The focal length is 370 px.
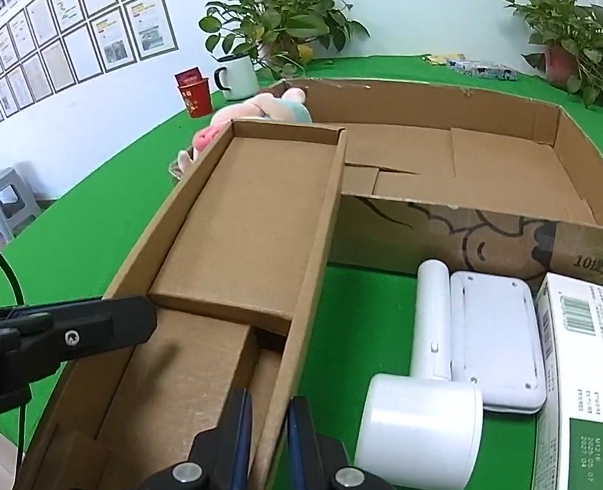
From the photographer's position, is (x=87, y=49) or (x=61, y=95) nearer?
(x=87, y=49)

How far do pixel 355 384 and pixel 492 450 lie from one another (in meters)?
0.098

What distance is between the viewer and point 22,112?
1921mm

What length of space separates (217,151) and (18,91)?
2.647 meters

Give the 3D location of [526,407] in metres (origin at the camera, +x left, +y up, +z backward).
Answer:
(-0.135, -0.088, -0.171)

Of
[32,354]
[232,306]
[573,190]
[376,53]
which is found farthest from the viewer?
[376,53]

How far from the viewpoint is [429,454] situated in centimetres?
13.7

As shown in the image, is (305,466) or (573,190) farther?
(573,190)

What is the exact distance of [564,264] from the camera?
22.3cm

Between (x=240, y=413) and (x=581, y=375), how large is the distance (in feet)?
0.647

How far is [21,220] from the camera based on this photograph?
7.411 feet

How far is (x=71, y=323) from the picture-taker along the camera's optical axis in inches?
3.70

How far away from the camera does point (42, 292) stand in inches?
13.48

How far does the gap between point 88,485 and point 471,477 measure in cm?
19.3

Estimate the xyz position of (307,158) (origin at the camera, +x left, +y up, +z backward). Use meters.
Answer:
(-0.004, 0.053, -0.219)

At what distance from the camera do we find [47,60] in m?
1.603

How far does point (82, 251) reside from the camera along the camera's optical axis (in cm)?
39.6

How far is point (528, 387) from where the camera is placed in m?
0.175

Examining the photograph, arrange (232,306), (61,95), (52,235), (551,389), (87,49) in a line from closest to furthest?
(232,306)
(551,389)
(52,235)
(87,49)
(61,95)

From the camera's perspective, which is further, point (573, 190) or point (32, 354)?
point (573, 190)

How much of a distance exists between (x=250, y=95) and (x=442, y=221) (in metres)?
0.751

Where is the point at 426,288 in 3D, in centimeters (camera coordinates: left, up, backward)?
(-8.4, -2.7, -23.6)

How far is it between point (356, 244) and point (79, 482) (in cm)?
23.7
